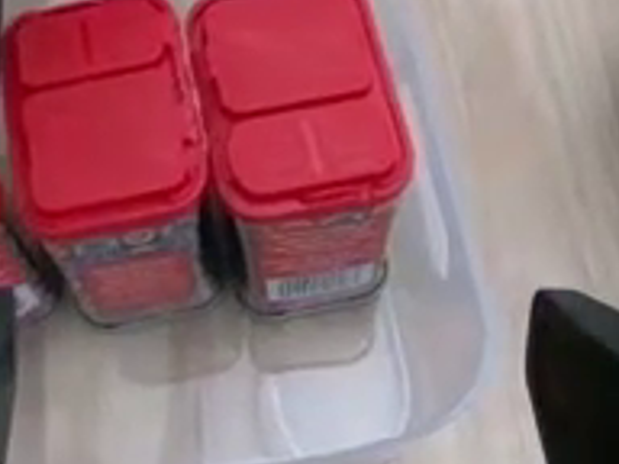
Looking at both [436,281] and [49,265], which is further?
[436,281]

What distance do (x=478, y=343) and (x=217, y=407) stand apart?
0.262 feet

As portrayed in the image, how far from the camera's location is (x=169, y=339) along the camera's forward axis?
0.323m

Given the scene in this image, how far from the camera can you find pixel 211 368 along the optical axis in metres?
0.319

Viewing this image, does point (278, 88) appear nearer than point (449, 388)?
Yes

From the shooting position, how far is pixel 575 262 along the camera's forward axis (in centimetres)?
33.2

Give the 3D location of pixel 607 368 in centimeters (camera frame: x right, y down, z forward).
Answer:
(2.5, 1.1, 9.3)

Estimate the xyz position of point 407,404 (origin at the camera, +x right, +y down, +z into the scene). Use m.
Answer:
(0.027, 0.050, 0.316)

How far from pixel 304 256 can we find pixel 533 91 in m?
0.122

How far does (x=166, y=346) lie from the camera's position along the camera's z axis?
0.322 metres

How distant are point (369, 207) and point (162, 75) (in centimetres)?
6.0

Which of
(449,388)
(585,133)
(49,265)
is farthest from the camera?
(585,133)

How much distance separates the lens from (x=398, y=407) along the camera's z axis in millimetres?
316

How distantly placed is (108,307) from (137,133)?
0.063 meters

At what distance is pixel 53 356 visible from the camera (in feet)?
1.051

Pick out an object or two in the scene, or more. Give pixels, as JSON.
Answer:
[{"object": "clear tray", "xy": [108, 433]}]

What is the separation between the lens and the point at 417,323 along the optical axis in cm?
32.5

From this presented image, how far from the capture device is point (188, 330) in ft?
1.061
